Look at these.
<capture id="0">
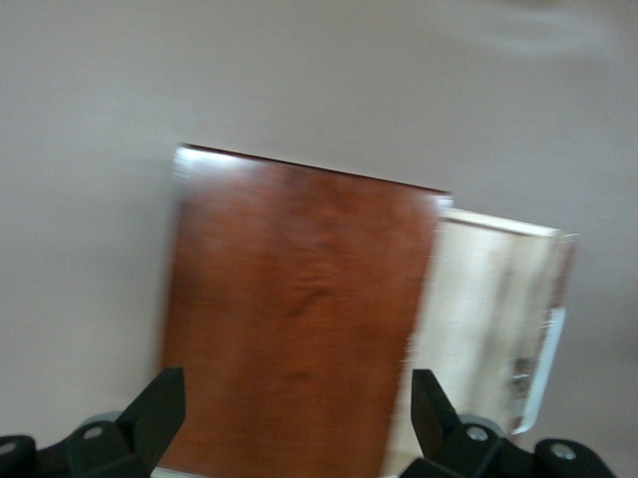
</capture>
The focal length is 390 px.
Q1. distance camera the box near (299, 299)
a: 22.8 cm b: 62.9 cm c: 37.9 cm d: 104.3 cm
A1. c

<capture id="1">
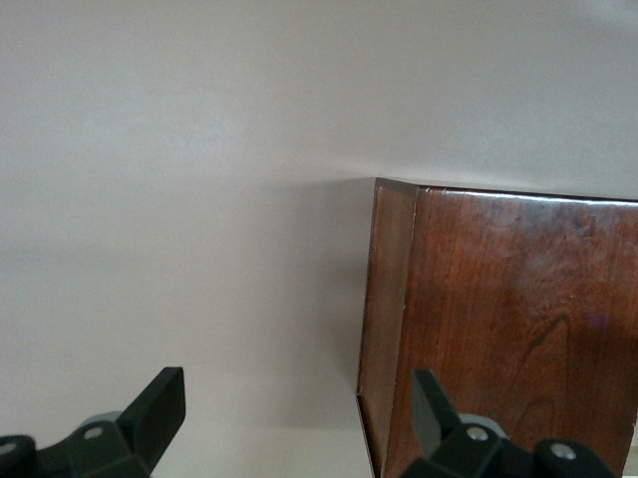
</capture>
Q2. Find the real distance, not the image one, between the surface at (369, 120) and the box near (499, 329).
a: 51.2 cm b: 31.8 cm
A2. b

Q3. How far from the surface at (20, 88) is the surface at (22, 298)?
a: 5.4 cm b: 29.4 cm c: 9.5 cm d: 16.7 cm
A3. b

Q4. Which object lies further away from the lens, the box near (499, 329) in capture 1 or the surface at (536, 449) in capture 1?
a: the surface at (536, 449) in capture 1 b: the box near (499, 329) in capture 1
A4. b

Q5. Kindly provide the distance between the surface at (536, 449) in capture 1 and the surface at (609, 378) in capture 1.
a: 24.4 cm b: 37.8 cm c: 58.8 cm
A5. b

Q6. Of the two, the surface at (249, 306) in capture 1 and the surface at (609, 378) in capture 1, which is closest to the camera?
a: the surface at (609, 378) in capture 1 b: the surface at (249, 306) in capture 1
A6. a

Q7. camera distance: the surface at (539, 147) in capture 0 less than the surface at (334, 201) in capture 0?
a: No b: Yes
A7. a

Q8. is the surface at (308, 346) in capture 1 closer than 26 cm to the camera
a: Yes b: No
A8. b

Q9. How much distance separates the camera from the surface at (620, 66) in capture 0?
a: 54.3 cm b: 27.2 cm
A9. a

